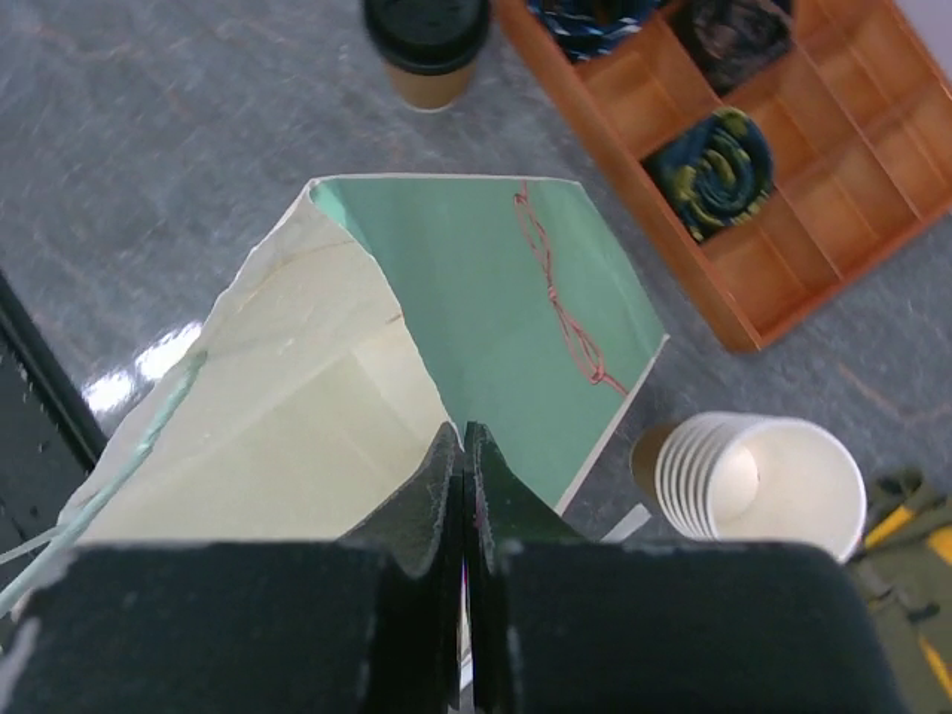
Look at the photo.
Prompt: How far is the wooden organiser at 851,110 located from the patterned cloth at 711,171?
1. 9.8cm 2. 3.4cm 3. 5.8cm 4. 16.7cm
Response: 4

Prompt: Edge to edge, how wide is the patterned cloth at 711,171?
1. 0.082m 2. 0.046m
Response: 1

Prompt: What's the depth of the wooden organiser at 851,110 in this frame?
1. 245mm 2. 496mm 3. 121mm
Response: 2

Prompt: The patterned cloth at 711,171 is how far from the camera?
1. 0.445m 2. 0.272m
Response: 1

